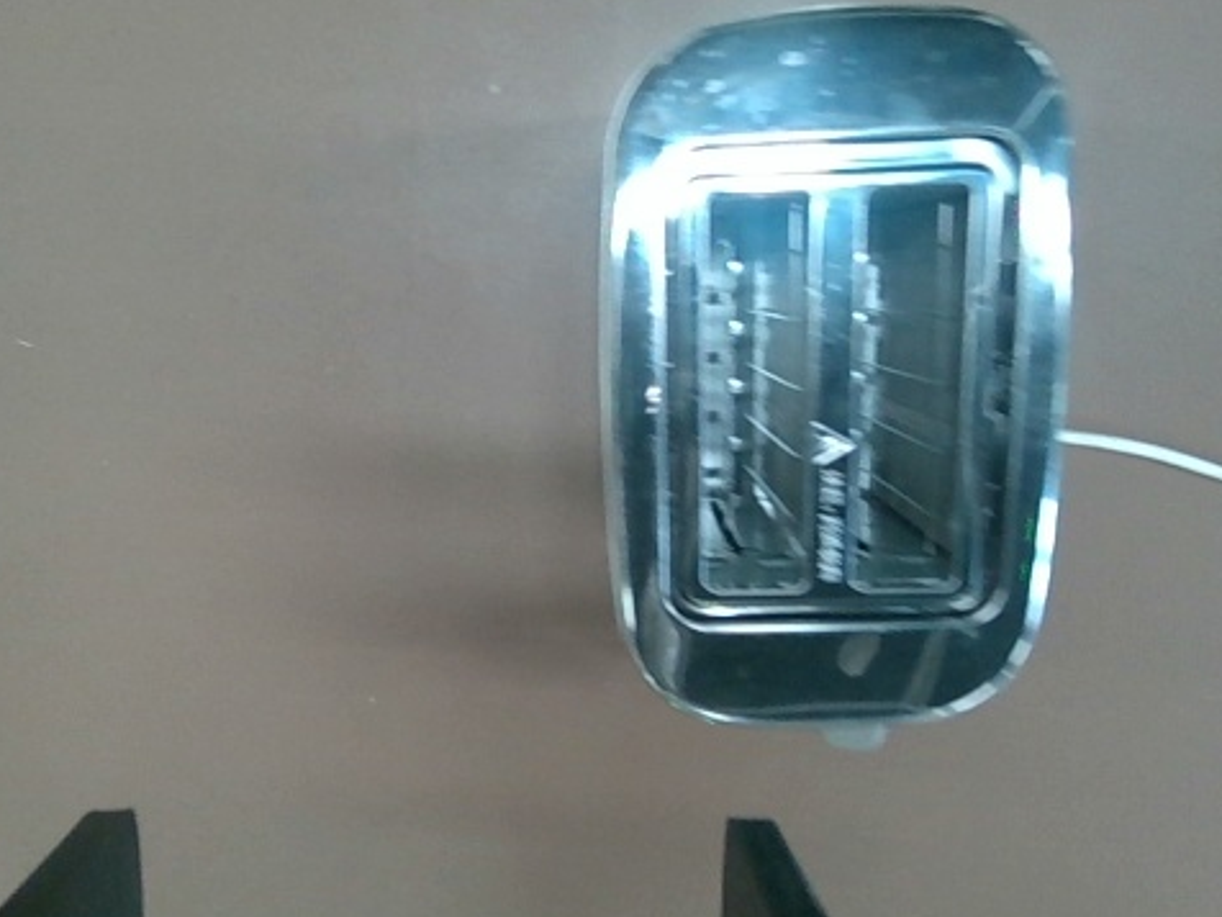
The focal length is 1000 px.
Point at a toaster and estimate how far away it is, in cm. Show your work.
Pixel: (848, 360)
Opposite edges: (826, 727), (842, 8)
Size in the image = √((842 - 826)² + (727 - 8)²) = 719 px
Actual size ≈ 25.0 cm
Distance = focal length · actual size / size in the image = 1000 · 25.0 / 719 = 34.8 cm
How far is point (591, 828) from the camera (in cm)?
58.1
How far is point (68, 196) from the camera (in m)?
0.533
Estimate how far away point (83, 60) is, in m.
0.519
